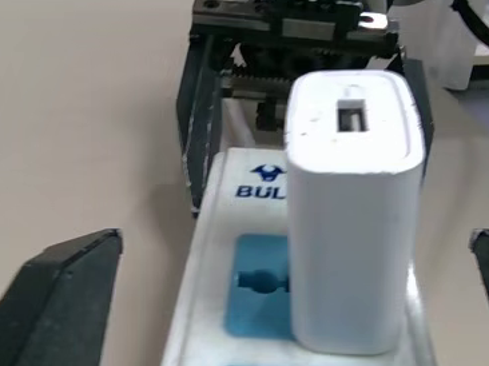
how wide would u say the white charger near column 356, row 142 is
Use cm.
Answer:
~2.4 cm
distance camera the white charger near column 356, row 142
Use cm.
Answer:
~10.0 cm
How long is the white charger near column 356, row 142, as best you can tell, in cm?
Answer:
~6.4 cm
